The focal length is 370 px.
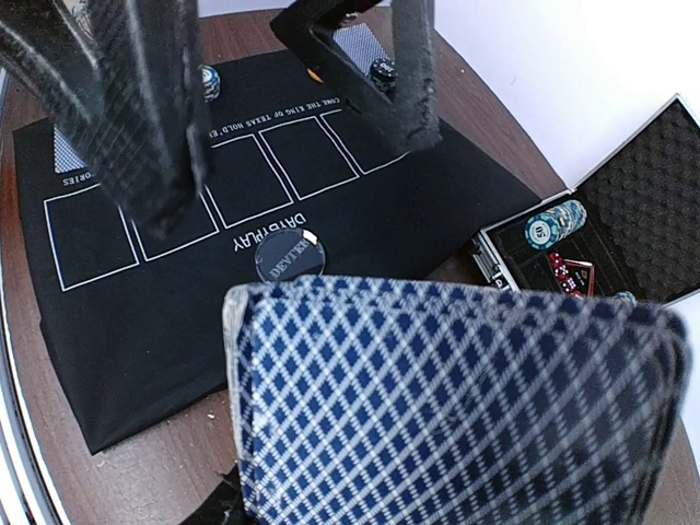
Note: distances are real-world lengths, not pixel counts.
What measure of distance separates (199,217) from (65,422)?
0.214m

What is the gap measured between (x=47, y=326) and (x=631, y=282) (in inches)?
25.00

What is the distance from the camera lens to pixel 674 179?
12.19 inches

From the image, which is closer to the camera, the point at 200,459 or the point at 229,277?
the point at 200,459

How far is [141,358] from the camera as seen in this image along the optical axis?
0.242m

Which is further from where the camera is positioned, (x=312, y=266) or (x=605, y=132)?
(x=605, y=132)

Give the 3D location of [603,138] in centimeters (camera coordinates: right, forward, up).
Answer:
(34.9, 42.4, 17.1)

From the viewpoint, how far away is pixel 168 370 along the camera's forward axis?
245 millimetres

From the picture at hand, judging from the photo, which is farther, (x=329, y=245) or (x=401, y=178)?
(x=401, y=178)

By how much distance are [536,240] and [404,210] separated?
16.8 cm

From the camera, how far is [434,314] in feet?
0.170

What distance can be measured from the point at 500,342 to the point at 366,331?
0.019 m

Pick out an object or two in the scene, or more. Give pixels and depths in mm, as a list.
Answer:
- deck (448, 405): 50 mm

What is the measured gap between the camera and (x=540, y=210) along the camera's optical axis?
40.3 centimetres

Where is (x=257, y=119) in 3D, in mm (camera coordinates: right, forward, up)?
(-107, 377, 152)

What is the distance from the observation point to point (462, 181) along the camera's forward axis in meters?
0.375

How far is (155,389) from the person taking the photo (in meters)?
0.235

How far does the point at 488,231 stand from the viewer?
1.159 ft
